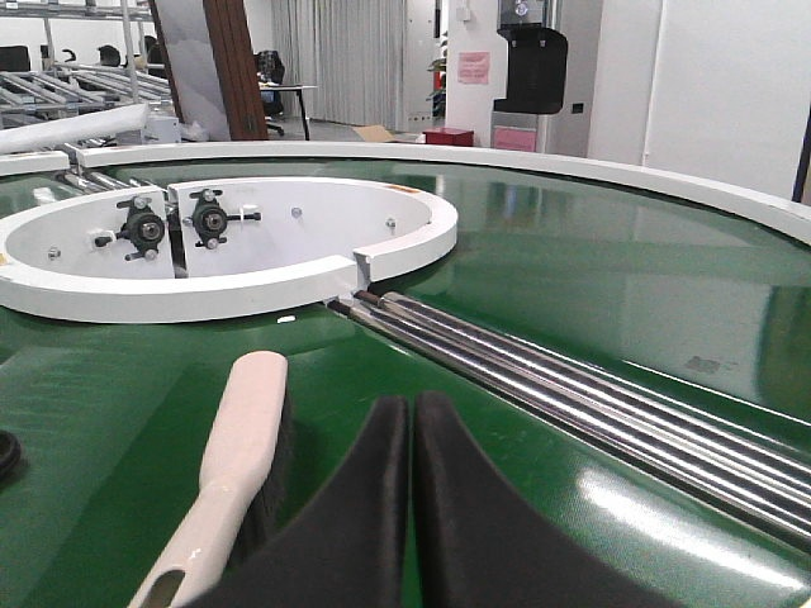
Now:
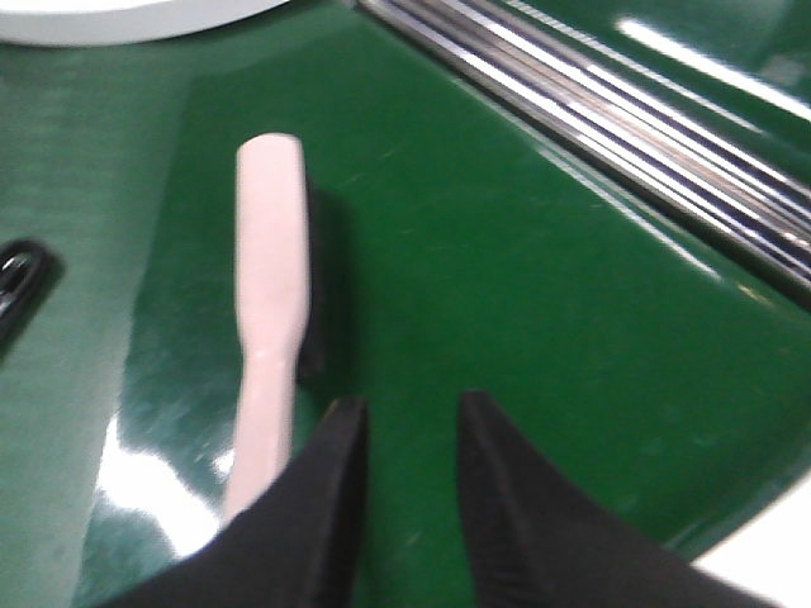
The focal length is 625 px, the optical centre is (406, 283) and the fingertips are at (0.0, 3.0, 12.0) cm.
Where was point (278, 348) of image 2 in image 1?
[235, 480]
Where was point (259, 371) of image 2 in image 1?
[211, 493]
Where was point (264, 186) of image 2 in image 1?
[251, 381]
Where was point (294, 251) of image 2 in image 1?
[267, 421]
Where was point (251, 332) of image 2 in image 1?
[211, 470]
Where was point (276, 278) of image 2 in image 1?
[246, 435]
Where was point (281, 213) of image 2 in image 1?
[262, 396]
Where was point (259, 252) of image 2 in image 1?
[234, 420]
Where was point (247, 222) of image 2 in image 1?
[230, 402]
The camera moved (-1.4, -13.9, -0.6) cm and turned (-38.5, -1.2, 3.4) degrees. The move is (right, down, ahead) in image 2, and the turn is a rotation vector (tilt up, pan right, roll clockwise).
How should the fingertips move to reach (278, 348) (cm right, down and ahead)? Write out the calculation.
Same point in image 1: (235, 480)
Lens distortion: small
Corrected for the turn = (235, 480) rotated by (38.5, 1.2, -3.4) degrees = (246, 53)
Parallax in y = 53 - 348 = -295 px
Pixels from centre = 53 - 283 = -230 px
Depth = (focal length * move down - pixels from centre * move ahead) / parallax = (625 * (-13.9) - (-230) * (-0.6)) / (-295) = (-8687.5 - 138) / (-295) = -8825.5 / (-295) = 29.9 cm
Right of the camera = (x - centre x) * depth / focal length = (278 - 406) * 29.9 / 625 = -6.1 cm
Down from the camera = (y - centre y) * depth / focal length = (348 - 283) * 29.9 / 625 = 3.1 cm
From the fingertips = (right, down, depth) - fingertips = (-6.1, 3.1, 29.9) - (0.0, 3.0, 12.0) = (-6.1, 0.1, 17.9) cm
Would closing now pinch that exact spot? no
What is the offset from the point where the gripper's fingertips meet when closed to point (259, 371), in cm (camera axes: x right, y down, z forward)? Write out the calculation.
Same point in image 1: (211, 493)
Lens distortion: small
Corrected for the turn = (211, 493) rotated by (38.5, 1.2, -3.4) degrees = (225, 68)
Parallax in y = 68 - 371 = -303 px
Pixels from centre = 68 - 283 = -215 px
Depth = (focal length * move down - pixels from centre * move ahead) / parallax = (625 * (-13.9) - (-215) * (-0.6)) / (-303) = (-8687.5 - 129) / (-303) = -8816.5 / (-303) = 29.1 cm
Right of the camera = (x - centre x) * depth / focal length = (259 - 406) * 29.1 / 625 = -6.8 cm
Down from the camera = (y - centre y) * depth / focal length = (371 - 283) * 29.1 / 625 = 4.1 cm
From the fingertips = (right, down, depth) - fingertips = (-6.8, 4.1, 29.1) - (0.0, 3.0, 12.0) = (-6.8, 1.1, 17.1) cm
Would closing now pinch that exact spot? no
